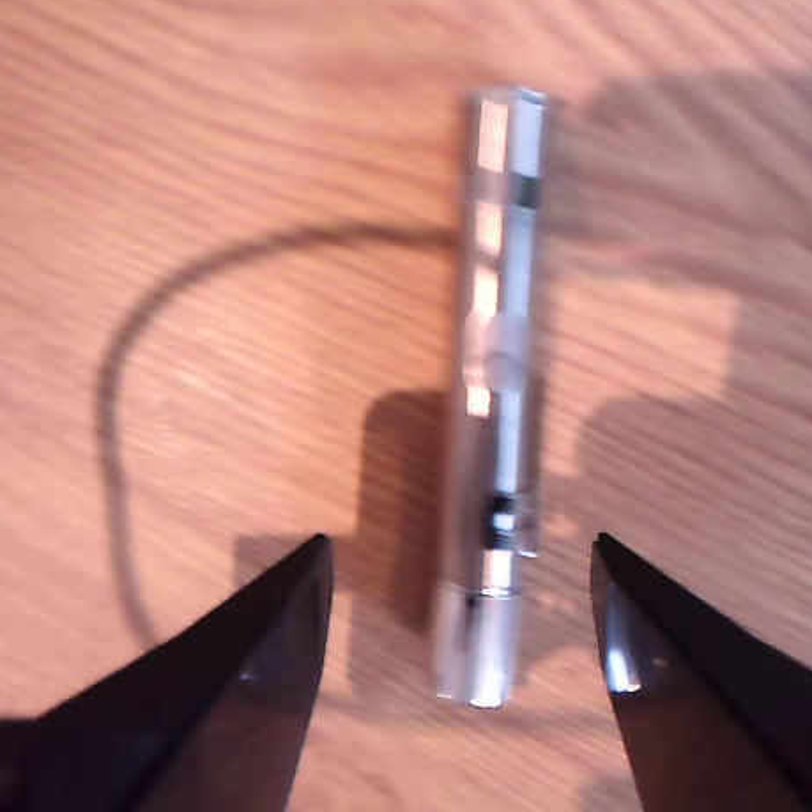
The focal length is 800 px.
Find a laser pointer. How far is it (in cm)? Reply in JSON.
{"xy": [496, 388], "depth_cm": 14.2}
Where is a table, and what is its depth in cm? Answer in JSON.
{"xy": [85, 193], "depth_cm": 15.4}
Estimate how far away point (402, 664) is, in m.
0.165
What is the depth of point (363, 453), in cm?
16.0
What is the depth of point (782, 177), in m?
0.153
